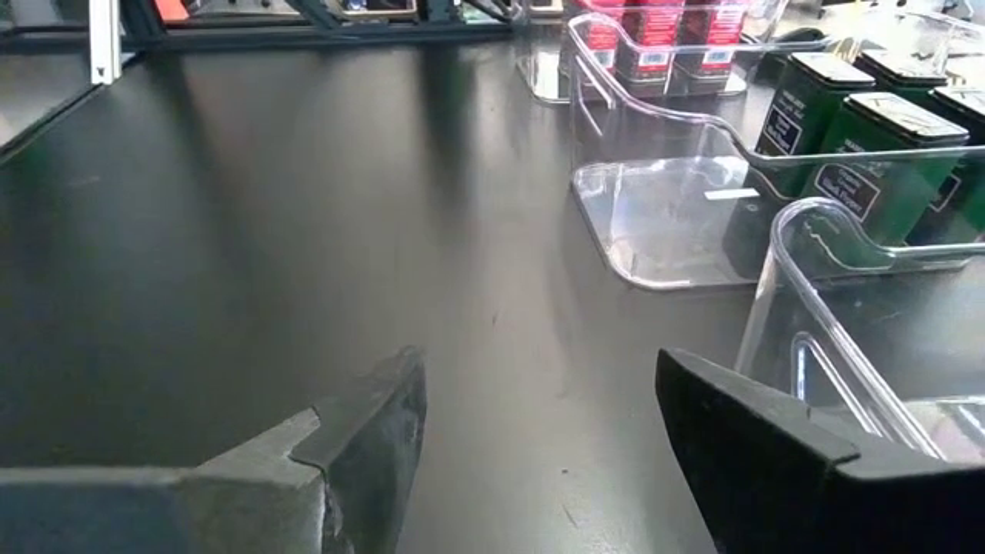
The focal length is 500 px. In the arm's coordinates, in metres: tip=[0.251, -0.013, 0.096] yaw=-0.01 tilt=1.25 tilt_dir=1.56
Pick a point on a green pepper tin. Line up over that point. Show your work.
Green pepper tin: pixel (884, 190)
Spot straight below the gripper: below the image
Error right in the image ≈ 0.195 m
Error up in the image ≈ 0.163 m
Image right, in the arm's axes = (cos(yaw), sin(yaw)) = (cos(-0.01), sin(-0.01)) = (1.000, -0.010)
Image up, in the arm's axes = (-sin(yaw), cos(yaw)) = (0.010, 1.000)
Move = error right × image right + error up × image up = 0.195 × (1.000, -0.010) + 0.163 × (0.010, 1.000) = (0.197, 0.161) m
Goal = tip + move = (0.251, -0.013) + (0.197, 0.161) = (0.448, 0.148) m
Distance to move = √(0.197² + 0.161²) = 0.254 m
Lined up to begin with (within 0.02 m)? 0.254 ≥ 0.02, so no
